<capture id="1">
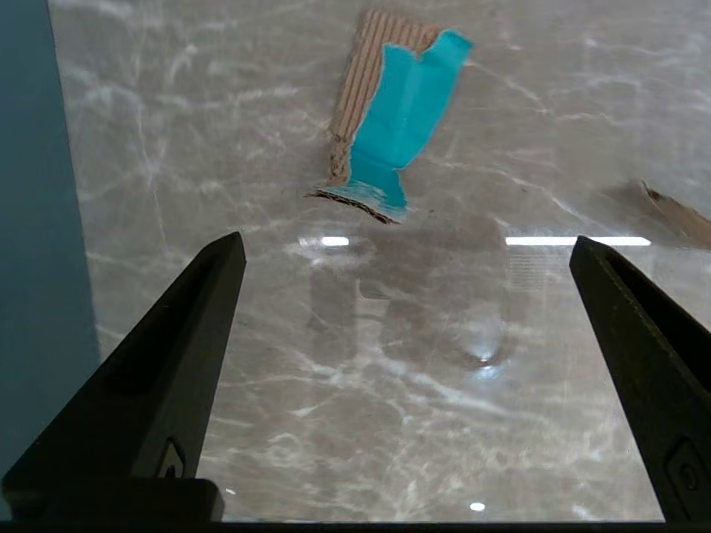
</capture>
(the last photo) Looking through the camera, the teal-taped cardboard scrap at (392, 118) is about twenty centimetres away.
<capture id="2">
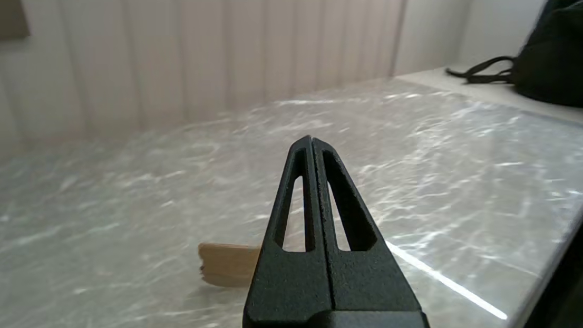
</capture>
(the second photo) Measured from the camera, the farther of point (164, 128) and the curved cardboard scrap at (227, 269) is point (164, 128).
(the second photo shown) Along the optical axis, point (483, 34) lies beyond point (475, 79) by sixteen centimetres.
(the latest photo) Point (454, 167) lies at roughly forty-six centimetres from the camera.
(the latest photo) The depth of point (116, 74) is forty-seven centimetres.
